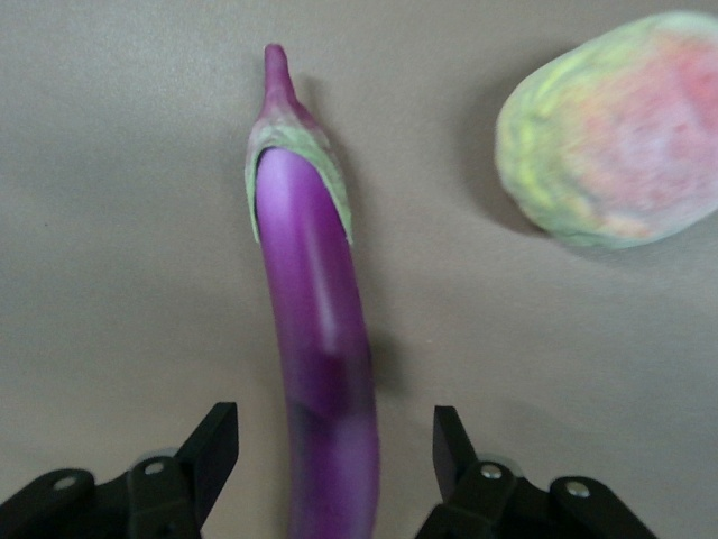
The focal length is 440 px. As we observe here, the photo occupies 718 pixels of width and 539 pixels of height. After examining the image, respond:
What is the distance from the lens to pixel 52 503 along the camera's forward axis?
0.314 feet

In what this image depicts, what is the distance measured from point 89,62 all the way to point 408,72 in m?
0.142

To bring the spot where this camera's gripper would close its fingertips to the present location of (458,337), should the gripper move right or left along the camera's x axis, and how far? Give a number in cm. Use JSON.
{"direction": "right", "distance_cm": 5.4}

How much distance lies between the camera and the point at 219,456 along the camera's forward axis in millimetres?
137

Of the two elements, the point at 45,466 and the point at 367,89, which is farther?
the point at 45,466

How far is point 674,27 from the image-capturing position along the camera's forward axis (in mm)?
119

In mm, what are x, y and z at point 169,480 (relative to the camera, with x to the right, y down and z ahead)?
(-47, 50, 106)

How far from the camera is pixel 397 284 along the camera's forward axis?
0.644 ft

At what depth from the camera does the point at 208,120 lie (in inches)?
7.52

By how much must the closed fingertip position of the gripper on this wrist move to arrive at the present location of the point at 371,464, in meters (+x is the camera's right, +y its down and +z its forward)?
(0.014, 0.016, 0.014)

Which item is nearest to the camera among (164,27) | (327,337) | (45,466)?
(327,337)

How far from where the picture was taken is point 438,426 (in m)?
0.144

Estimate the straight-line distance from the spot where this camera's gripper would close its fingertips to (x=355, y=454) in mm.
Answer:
14

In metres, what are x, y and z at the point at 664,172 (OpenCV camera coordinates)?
(0.084, -0.028, 0.120)

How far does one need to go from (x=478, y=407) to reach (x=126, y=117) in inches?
8.22

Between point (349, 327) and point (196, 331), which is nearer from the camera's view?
point (349, 327)

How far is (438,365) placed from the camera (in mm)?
201

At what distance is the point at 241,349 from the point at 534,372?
0.449 ft

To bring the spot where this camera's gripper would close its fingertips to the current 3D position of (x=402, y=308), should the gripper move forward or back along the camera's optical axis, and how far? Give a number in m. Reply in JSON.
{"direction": "forward", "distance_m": 0.034}

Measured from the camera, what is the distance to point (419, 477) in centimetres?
21.3

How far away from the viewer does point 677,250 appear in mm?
182

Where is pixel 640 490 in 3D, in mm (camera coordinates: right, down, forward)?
(131, 102, 203)

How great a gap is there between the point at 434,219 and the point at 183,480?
0.135 metres

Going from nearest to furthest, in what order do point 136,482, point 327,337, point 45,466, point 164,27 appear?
point 136,482 < point 327,337 < point 164,27 < point 45,466

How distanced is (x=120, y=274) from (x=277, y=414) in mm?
102

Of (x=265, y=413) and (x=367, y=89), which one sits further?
(x=265, y=413)

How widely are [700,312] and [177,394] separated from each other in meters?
0.244
